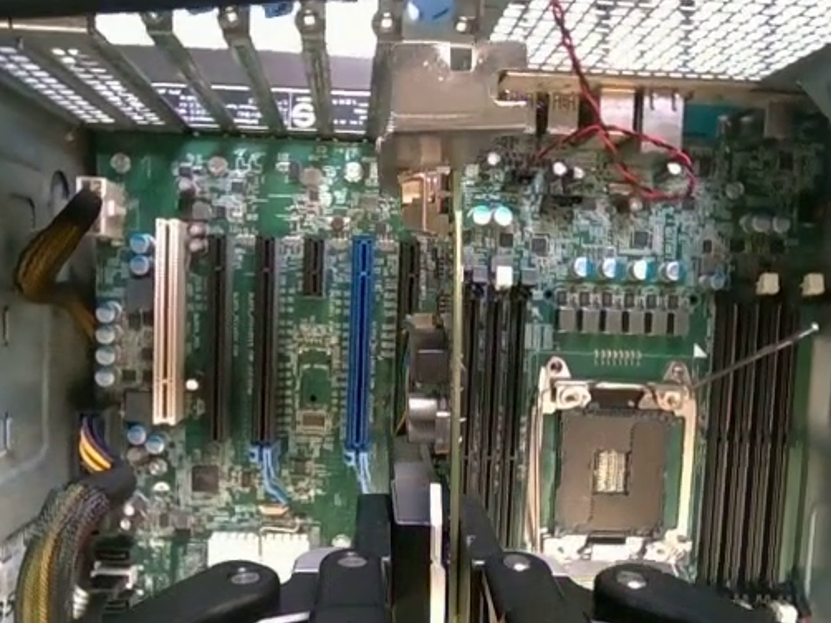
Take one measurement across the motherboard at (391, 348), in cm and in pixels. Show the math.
Real size ~ 29.5 cm
Endpoints: (94, 357), (763, 339)
Size in pixels = sqrt((763 - 94)**2 + (357 - 339)**2) = 669 px
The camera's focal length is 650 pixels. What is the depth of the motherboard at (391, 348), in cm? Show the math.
Distance from the camera = focal length * real size / size in pixels = 650 * 29.5 / 669 = 28.7 cm
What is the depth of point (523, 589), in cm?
9.9
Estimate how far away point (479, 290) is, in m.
0.276
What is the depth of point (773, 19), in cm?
18.5
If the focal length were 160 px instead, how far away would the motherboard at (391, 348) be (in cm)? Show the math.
Distance from the camera = focal length * real size / size in pixels = 160 * 29.5 / 669 = 7.1 cm
